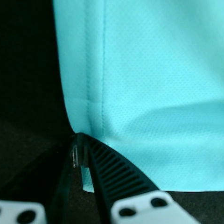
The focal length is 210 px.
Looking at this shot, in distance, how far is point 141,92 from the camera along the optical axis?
0.138m

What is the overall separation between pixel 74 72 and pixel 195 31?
3.09 inches

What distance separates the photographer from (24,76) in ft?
0.412

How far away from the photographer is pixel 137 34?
5.02 inches

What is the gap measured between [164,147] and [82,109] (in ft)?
0.204

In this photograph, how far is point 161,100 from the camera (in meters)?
0.143

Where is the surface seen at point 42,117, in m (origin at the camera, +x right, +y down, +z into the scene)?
(-0.044, 0.003, 0.133)

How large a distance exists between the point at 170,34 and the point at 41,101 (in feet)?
0.294

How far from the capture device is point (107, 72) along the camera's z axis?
0.426ft

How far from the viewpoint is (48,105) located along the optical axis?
0.131 meters

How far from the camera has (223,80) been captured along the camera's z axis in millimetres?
146

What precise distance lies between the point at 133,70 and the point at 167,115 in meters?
0.039

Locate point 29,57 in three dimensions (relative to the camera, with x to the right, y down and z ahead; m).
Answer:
(-0.049, -0.032, 0.123)

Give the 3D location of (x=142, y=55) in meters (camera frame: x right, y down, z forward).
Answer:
(0.019, -0.035, 0.132)

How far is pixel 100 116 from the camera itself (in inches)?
5.34

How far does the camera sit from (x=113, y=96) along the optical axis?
135mm

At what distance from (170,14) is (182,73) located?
0.037 meters
